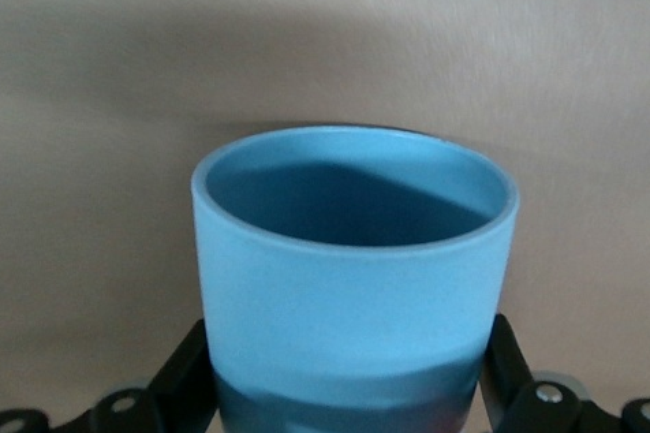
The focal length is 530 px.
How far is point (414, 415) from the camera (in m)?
0.120
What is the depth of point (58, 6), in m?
0.154
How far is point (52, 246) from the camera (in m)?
0.168
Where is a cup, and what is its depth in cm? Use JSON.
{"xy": [324, 346], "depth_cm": 10.8}
